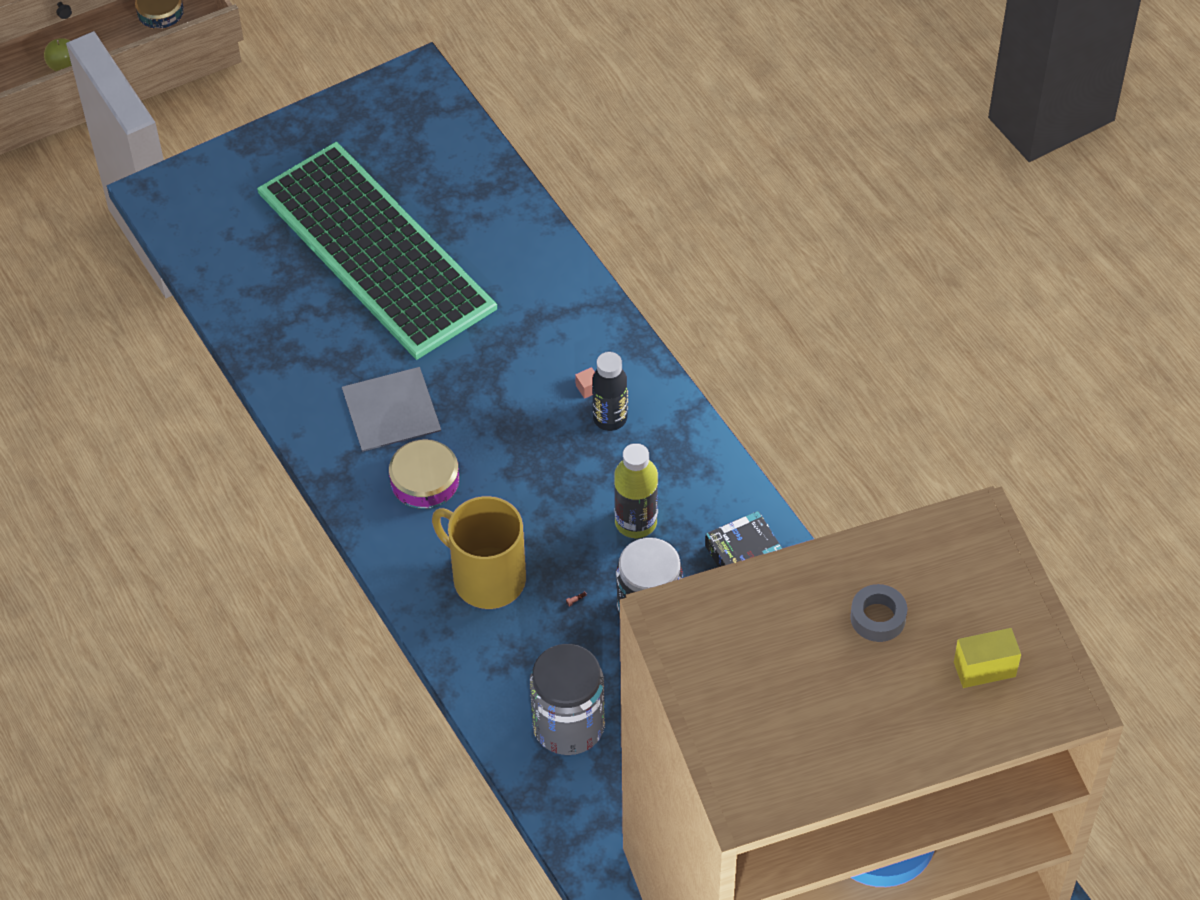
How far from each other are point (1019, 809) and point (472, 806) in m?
1.64

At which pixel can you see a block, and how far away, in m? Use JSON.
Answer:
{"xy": [987, 657], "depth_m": 2.511}

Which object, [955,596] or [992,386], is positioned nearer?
[955,596]

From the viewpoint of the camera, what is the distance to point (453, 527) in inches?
125.35

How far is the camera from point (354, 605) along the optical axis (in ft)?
14.22

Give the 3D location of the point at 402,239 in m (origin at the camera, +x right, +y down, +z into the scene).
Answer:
(-0.260, -0.277, 3.534)

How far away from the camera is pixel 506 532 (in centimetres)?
323.5

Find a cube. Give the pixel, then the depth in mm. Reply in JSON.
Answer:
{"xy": [585, 382], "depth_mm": 3390}

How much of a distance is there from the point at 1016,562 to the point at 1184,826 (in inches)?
63.73

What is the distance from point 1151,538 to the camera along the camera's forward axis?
4389 mm

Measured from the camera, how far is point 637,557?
10.318 feet

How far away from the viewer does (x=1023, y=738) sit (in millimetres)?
2511

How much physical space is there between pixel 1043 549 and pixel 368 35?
1633mm

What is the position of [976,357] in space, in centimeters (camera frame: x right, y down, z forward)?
(64.5, -15.8, 460.1)

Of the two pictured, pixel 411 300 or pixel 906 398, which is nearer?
pixel 411 300

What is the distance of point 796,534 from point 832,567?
0.66 m

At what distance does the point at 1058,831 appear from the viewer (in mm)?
2747

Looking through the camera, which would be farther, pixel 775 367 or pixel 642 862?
pixel 775 367

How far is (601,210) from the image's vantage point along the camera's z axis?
188.81 inches
